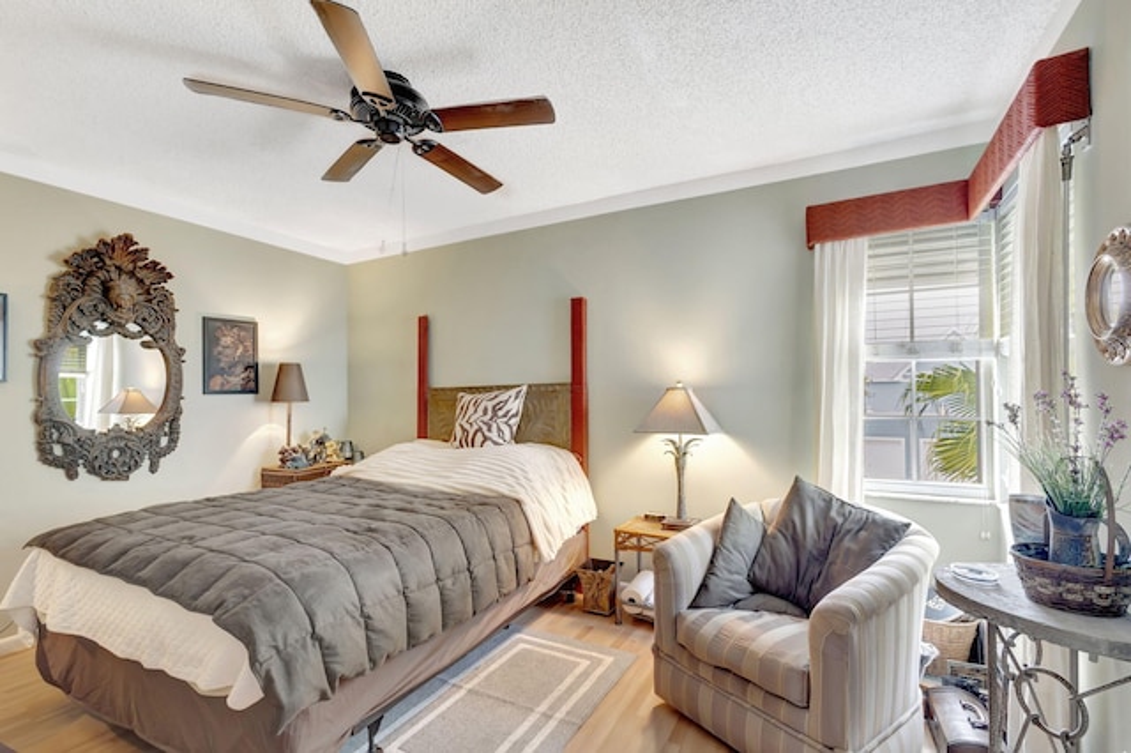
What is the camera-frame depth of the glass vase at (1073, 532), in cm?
123.4
